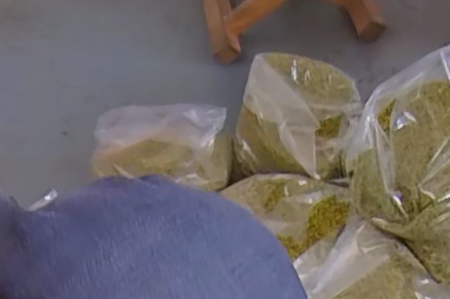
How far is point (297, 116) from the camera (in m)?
0.694
